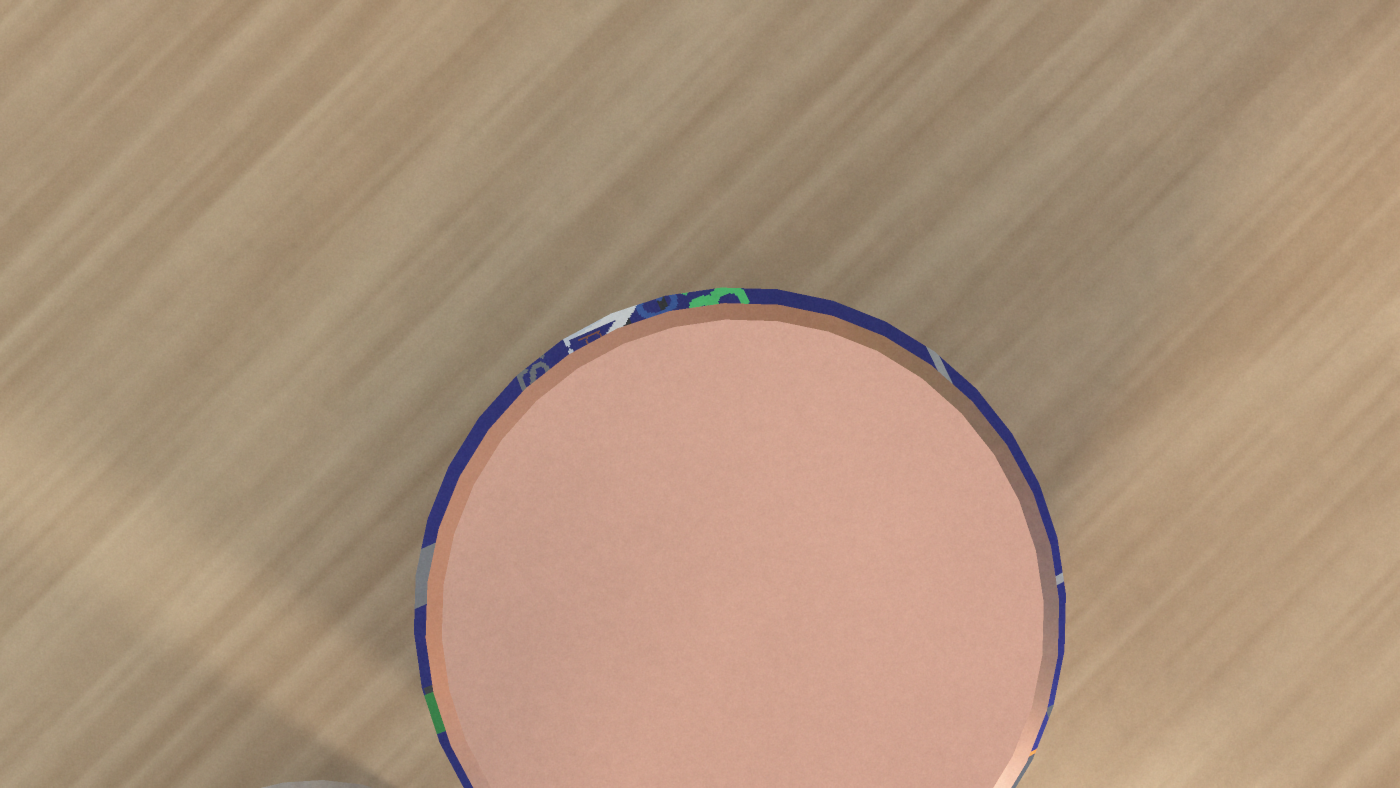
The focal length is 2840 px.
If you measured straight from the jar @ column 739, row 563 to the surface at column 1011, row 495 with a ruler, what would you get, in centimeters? It's about 3 cm.
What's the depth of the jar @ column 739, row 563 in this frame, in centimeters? Roughly 32 cm.
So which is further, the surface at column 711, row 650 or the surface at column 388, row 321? The farther one is the surface at column 388, row 321.
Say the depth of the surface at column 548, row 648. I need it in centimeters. It's about 32 cm away.
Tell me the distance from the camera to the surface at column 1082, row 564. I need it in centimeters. That's 43 cm.
